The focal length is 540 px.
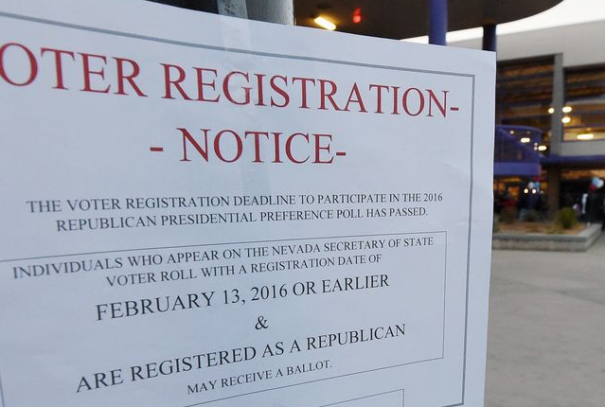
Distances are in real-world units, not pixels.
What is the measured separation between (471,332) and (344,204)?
34 cm

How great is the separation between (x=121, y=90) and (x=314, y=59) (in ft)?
0.84

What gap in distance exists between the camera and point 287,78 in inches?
31.2

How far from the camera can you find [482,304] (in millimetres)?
938

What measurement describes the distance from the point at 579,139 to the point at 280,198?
2717 cm

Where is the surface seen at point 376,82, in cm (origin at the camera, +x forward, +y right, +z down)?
(84, 12, -18)

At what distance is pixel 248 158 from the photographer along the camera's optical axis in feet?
2.56

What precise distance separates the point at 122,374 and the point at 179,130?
1.06ft

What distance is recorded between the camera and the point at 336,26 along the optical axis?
13880 mm

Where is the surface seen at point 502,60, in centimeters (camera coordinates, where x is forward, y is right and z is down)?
(2558, 954, -677)

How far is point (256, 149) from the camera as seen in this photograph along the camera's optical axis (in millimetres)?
783

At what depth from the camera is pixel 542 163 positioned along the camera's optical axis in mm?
24838

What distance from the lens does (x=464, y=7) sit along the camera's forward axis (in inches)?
493

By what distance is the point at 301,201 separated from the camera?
0.80m

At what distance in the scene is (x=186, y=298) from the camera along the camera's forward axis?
0.75 m

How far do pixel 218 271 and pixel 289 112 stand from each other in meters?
0.24

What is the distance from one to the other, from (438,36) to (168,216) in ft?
34.6

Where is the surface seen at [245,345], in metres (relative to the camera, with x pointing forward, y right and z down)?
(0.78, -0.08, 0.21)
